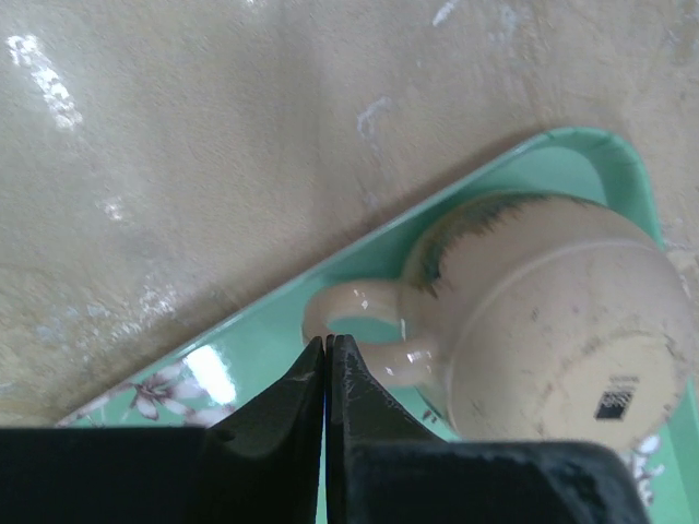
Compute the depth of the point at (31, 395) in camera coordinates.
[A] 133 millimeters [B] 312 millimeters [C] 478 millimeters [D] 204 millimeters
[D]
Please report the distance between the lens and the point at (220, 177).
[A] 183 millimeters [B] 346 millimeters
[A]
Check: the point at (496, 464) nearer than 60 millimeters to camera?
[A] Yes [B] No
[A]
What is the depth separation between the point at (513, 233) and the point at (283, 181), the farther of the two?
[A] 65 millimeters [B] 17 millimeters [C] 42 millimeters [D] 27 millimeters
[C]
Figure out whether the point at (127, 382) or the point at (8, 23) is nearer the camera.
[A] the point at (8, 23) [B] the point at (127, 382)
[A]
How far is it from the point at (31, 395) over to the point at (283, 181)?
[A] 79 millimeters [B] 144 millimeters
[B]
